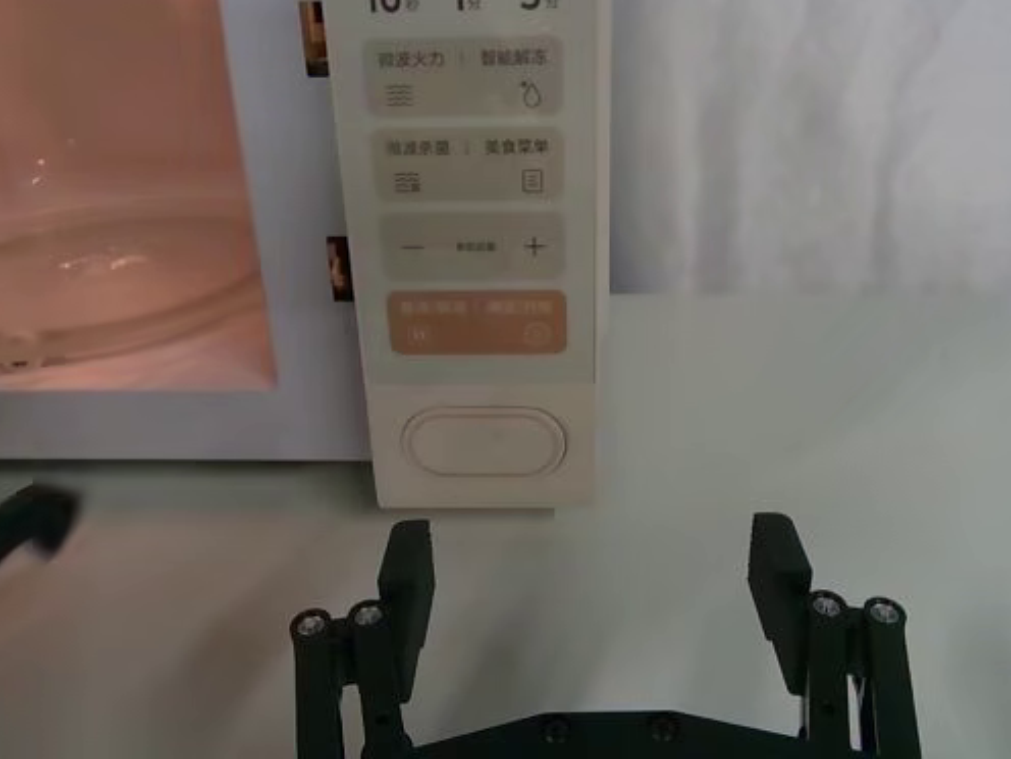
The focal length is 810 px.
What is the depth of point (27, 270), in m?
0.418
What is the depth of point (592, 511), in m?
0.311
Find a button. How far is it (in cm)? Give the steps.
Pixel: (469, 441)
Edges: (402, 441), (565, 441)
Span in the image = 565 - 402 = 163 px
True span ≈ 5.7 cm
Distance = focal length × true span / span in the image = 810 × 5.7 / 163 = 28.3 cm
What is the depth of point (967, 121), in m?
0.545
